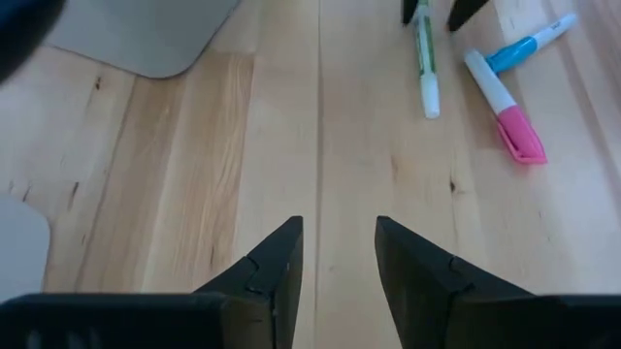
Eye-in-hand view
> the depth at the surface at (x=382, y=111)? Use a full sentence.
The surface at (x=382, y=111) appears at a camera distance of 19.7 cm.
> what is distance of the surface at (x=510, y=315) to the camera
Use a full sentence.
Relative to the camera, the surface at (x=510, y=315) sits at a depth of 4.5 cm.
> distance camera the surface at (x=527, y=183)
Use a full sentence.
Relative to the camera, the surface at (x=527, y=183) sits at a depth of 17.8 cm.
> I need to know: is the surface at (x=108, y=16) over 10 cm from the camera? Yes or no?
yes
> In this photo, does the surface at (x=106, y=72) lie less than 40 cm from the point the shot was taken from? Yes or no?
yes
